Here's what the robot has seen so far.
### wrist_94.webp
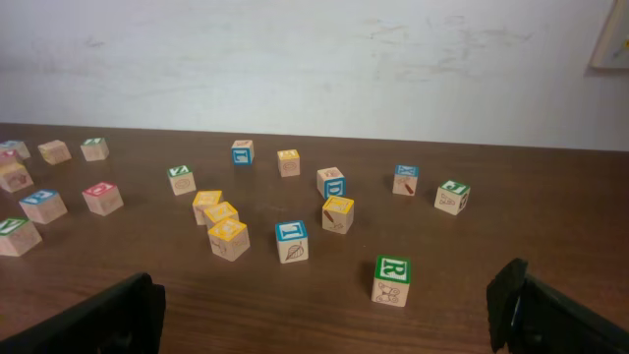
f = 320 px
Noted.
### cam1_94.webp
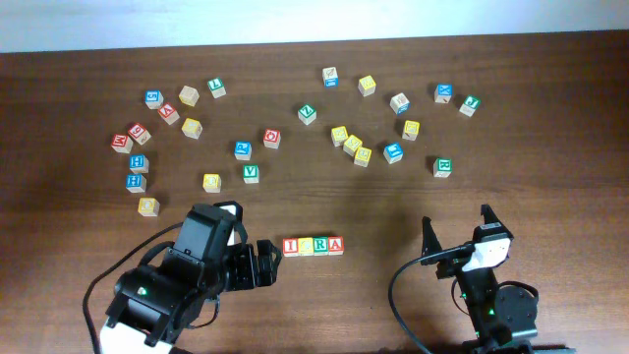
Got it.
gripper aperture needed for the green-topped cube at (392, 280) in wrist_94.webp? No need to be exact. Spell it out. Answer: thirty-one millimetres
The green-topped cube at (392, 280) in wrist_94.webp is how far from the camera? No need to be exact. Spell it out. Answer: two hundred seventy-seven millimetres
